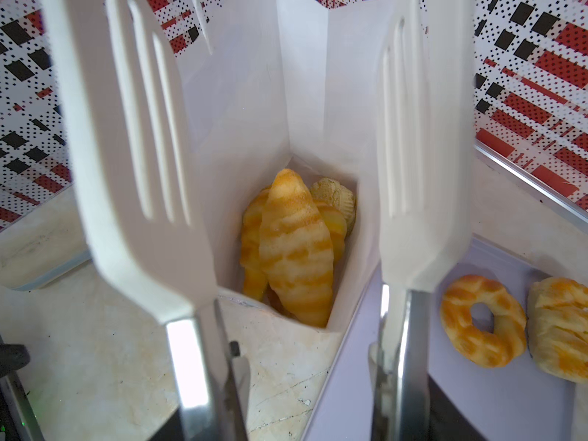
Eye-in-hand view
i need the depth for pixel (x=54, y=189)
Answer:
50.0 cm
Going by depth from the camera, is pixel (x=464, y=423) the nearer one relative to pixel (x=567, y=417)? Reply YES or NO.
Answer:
YES
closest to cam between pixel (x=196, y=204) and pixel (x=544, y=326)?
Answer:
pixel (x=196, y=204)
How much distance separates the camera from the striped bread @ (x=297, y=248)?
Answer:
27.4 cm
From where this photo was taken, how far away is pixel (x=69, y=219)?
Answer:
37.4 cm
